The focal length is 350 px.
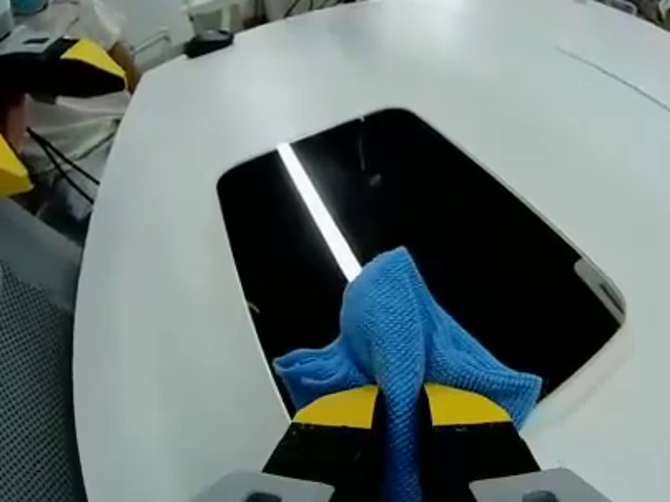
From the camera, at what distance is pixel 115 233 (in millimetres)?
243

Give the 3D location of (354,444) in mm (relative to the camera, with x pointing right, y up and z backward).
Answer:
(4, -48, -77)

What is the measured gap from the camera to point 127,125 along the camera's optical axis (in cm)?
38.9

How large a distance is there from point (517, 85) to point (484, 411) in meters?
0.320

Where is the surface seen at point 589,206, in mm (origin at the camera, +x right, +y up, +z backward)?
(158, 26, -176)

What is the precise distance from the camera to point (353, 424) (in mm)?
87

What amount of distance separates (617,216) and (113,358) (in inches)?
12.58

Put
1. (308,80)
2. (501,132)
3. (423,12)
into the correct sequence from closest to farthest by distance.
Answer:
(501,132)
(308,80)
(423,12)

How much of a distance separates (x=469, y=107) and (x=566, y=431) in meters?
0.256

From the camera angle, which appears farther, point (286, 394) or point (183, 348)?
point (183, 348)

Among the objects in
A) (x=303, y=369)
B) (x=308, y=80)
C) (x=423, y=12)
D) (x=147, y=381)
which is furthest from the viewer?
(x=423, y=12)

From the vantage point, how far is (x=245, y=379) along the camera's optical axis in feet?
0.505

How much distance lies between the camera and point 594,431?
10.3 centimetres

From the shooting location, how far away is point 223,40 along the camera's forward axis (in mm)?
523

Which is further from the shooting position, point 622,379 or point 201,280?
point 201,280

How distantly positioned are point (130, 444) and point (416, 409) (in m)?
0.146

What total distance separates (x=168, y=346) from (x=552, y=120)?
12.78 inches

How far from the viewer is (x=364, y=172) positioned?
0.740ft

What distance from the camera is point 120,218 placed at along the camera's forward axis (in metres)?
0.254

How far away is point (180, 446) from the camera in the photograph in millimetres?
136

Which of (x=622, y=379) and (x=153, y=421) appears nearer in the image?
(x=622, y=379)

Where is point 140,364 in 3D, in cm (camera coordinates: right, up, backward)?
(-11.0, -6.4, -16.6)

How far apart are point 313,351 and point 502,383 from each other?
0.077 meters
